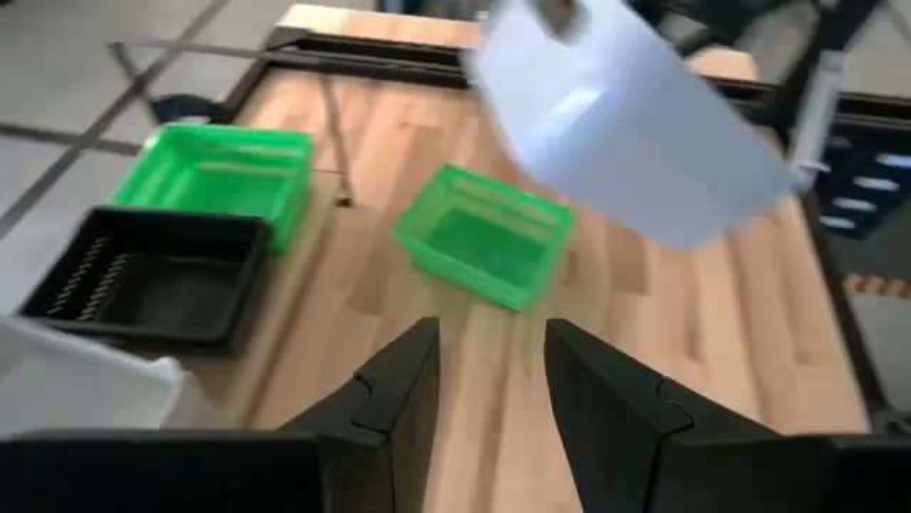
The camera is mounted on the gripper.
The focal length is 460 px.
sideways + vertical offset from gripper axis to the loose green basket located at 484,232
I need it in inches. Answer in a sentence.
The sideways and vertical offset from the gripper's axis to the loose green basket located at 484,232 is 0.7 in right and 3.6 in down.

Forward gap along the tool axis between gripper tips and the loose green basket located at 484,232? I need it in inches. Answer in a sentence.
Along the tool axis, the loose green basket located at 484,232 sits beyond the tool tip by 15.6 in.

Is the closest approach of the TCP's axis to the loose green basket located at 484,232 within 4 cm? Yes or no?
No.

